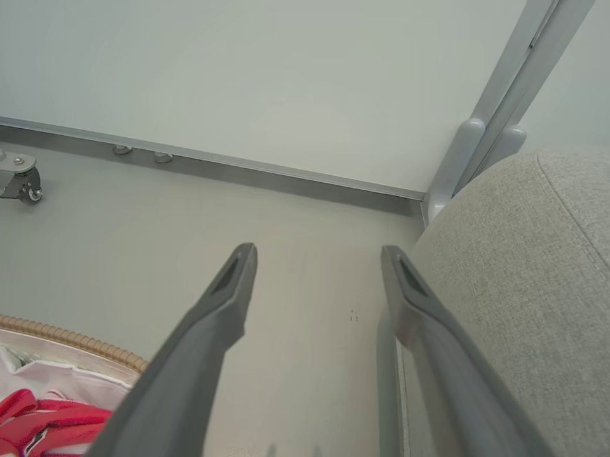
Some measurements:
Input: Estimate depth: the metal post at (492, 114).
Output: 50.5 cm
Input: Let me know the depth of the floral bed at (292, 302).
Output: not in the image
